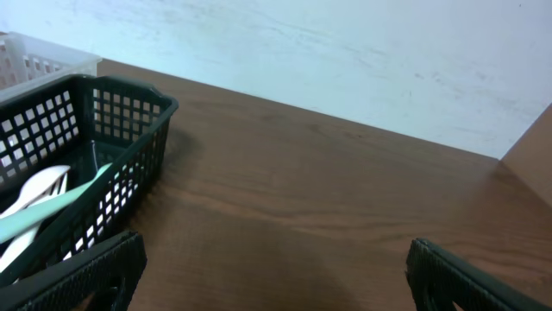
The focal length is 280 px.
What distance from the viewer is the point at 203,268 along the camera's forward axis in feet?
0.835

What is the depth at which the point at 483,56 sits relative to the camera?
53.6 cm

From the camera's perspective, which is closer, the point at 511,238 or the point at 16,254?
the point at 16,254

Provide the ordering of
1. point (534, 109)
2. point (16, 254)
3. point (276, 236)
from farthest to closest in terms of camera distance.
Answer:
point (534, 109)
point (276, 236)
point (16, 254)

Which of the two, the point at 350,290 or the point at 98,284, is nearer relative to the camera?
the point at 98,284

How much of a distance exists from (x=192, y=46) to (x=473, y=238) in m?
0.570

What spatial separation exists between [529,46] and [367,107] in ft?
1.006

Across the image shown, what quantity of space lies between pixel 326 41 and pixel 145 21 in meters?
0.348

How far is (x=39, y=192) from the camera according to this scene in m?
0.260

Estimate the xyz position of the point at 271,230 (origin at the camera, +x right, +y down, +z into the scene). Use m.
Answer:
(-0.002, 0.084, 0.311)

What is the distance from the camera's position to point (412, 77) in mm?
563

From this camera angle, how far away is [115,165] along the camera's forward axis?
223 millimetres

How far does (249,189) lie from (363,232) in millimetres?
150

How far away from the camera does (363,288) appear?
0.910 ft

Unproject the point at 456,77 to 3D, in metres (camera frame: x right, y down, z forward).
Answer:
(0.369, -0.155, 0.559)

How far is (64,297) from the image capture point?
62 millimetres

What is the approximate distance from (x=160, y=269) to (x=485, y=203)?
1.677 ft

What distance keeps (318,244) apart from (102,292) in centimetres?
25.7

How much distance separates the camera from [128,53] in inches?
22.22

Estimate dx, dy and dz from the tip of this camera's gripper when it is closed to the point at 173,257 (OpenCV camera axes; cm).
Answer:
(-9.2, 6.0, 16.2)

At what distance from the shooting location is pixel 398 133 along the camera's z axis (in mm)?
627

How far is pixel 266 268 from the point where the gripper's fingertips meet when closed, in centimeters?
19.1

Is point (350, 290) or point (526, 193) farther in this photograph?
point (526, 193)

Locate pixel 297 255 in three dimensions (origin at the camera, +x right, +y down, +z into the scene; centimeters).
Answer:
(2.6, 10.5, 29.2)

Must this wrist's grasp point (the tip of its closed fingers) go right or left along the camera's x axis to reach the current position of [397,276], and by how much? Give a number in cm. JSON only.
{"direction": "right", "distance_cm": 13.4}

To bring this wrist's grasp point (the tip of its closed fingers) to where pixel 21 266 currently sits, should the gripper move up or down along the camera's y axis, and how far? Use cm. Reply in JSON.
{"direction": "down", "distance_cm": 2.3}

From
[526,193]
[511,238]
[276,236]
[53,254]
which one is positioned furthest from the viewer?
[526,193]
